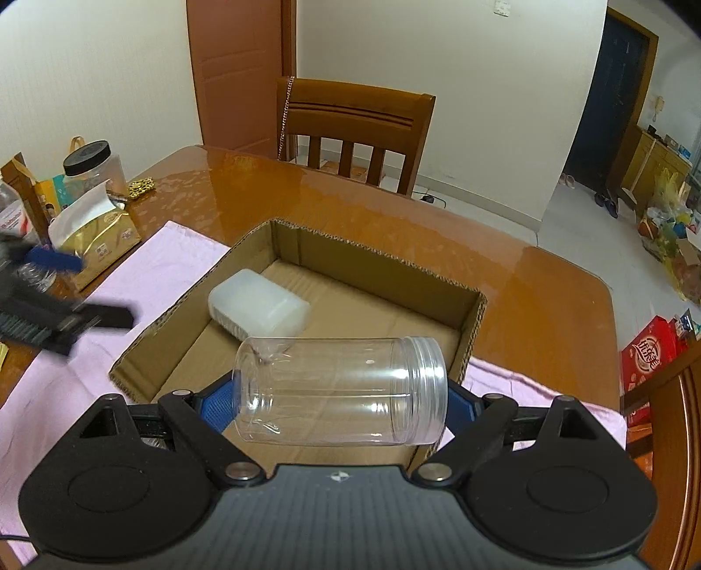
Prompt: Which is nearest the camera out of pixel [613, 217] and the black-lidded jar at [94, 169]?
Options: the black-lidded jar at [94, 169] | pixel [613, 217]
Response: the black-lidded jar at [94, 169]

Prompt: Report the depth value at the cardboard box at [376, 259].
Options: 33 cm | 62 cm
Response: 33 cm

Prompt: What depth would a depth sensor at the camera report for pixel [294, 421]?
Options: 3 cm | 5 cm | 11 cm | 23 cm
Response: 11 cm

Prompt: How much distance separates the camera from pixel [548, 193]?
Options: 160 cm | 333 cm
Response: 160 cm

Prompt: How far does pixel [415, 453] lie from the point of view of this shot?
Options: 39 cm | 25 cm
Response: 25 cm

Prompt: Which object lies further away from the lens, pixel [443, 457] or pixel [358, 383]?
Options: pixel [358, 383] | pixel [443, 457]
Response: pixel [358, 383]

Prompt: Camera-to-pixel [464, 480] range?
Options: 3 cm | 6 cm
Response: 6 cm

